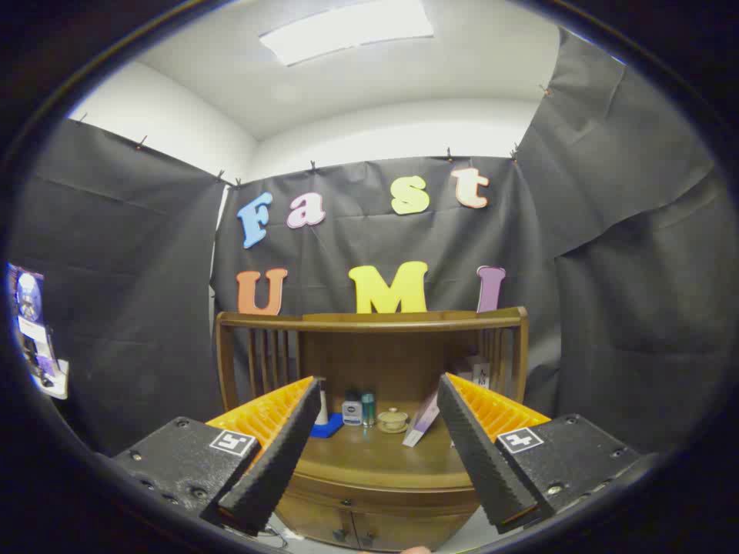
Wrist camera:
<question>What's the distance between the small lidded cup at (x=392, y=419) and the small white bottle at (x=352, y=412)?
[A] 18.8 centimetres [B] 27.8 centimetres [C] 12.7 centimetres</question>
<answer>C</answer>
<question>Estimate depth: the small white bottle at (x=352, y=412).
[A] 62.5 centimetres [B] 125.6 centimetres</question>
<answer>A</answer>
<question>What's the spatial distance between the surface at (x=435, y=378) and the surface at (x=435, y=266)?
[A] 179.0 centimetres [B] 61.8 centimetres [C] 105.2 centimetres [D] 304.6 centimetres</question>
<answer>B</answer>
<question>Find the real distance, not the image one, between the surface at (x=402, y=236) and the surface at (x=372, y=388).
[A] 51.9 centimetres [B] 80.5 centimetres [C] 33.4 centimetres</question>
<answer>B</answer>
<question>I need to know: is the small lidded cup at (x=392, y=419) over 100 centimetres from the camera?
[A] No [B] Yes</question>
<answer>A</answer>
